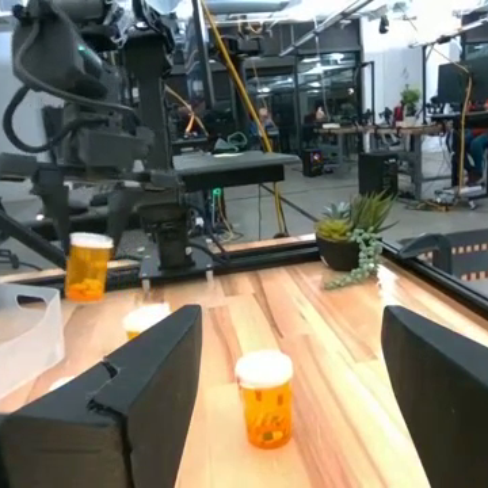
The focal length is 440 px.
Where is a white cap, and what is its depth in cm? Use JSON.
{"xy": [263, 368], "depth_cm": 35.1}
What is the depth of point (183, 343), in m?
0.08
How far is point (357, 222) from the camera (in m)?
0.71
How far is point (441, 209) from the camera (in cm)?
425.5
